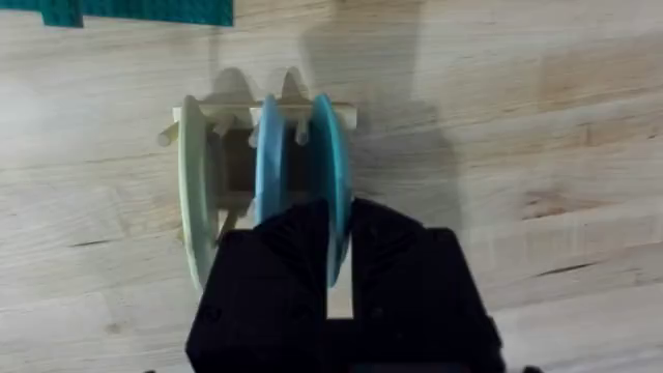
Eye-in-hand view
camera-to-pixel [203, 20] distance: 25cm
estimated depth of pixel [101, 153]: 28cm
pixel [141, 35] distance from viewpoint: 25cm
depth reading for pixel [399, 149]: 29cm
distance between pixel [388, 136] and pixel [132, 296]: 26cm
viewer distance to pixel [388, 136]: 29cm
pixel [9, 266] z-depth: 31cm
